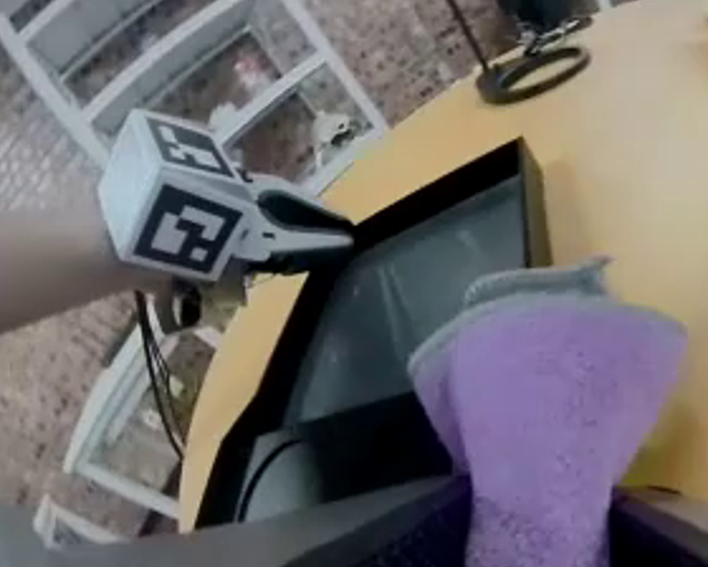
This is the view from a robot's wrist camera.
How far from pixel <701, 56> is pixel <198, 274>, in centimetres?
45.5cm.
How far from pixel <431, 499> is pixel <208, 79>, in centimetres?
245.8cm.
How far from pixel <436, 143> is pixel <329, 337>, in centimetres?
31.2cm.
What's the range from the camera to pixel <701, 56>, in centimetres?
22.0cm.
